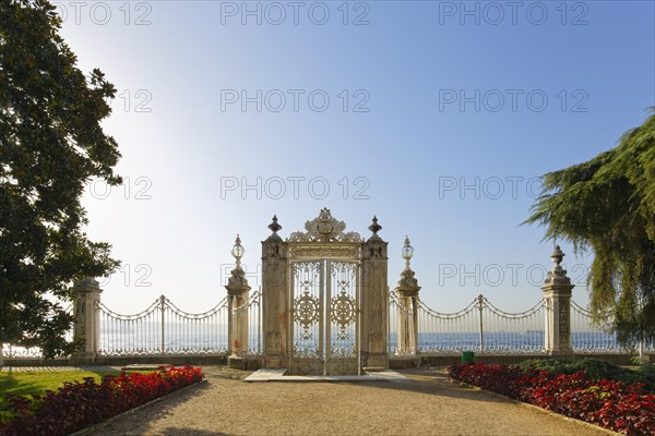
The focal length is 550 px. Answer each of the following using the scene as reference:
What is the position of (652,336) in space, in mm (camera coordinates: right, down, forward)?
(7506, 2738, 12789)

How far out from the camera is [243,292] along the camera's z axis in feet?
56.2

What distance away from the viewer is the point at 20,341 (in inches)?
320

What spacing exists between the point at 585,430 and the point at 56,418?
293 inches

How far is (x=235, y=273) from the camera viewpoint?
1725cm

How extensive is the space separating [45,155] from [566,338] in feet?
50.6

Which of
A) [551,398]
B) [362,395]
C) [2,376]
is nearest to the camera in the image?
[551,398]

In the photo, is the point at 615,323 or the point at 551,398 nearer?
the point at 551,398

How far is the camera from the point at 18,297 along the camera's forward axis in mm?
7887

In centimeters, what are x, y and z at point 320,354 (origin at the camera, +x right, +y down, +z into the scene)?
(-19, 367, 1484)

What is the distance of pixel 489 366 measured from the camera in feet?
42.0

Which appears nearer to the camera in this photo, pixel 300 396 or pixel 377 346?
pixel 300 396

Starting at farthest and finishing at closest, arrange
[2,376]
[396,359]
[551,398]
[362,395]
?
[396,359] > [2,376] > [362,395] > [551,398]

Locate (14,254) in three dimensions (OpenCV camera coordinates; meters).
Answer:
(-4.41, 0.52, 7.81)

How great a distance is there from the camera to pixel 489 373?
12.2m

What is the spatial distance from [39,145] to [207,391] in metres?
6.43

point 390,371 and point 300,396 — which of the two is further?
point 390,371

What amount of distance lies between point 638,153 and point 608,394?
17.3ft

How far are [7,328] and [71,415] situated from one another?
1527 millimetres

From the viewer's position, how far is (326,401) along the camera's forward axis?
10453 millimetres

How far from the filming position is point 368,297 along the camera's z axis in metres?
15.2

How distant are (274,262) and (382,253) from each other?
3.03 metres

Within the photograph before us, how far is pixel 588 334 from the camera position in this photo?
17766 millimetres
